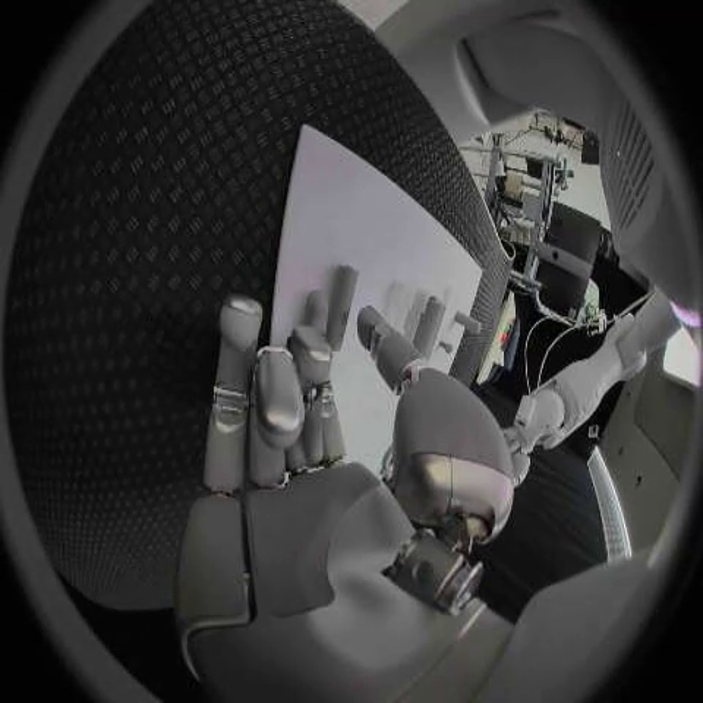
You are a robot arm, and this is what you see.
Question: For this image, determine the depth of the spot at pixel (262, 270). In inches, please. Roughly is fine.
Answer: 4 inches

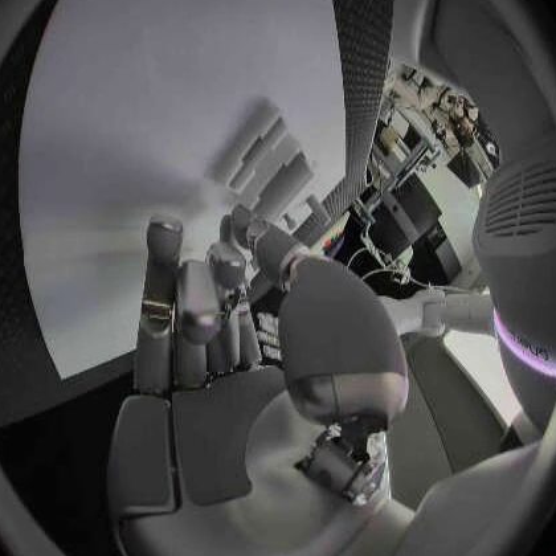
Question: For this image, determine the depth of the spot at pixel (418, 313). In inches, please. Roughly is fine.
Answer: 17 inches

